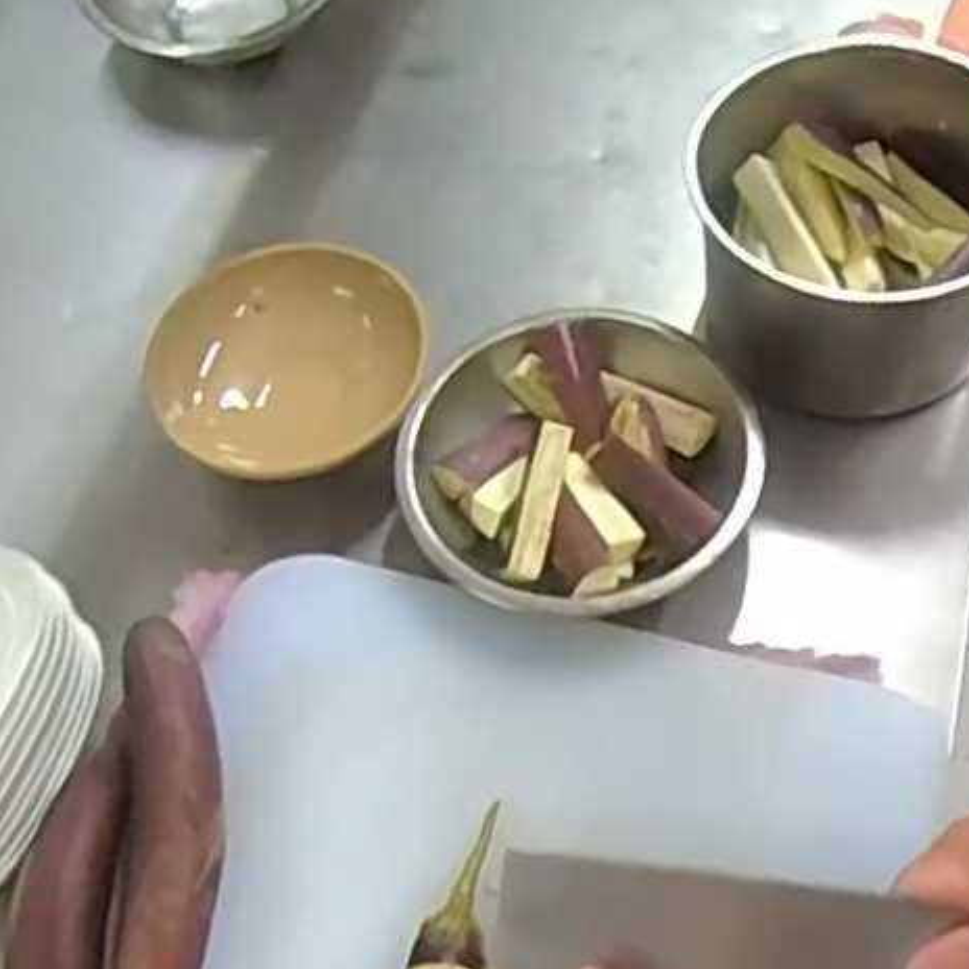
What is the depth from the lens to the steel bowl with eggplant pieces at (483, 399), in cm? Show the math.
Edge pixels: (391, 462), (766, 462)
Actual size across the view ~ 18.9 cm
Size in pixels = 766 - 391 = 375 px
Focal length ~ 1360 px
Distance from the camera = focal length * actual size / size in pixels = 1360 * 18.9 / 375 = 68.5 cm
